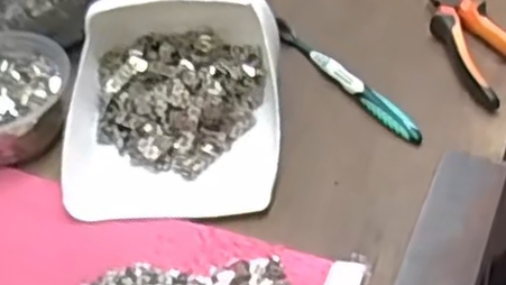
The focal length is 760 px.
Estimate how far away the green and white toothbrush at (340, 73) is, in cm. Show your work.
Edge pixels: (276, 23), (422, 142)
Real size parallel to the image plane: about 15.5 cm
Apparent size = sqrt((422 - 276)^2 + (142 - 23)^2) = 188 px
Depth = focal length * real size / apparent size = 760 * 15.5 / 188 = 62.7 cm
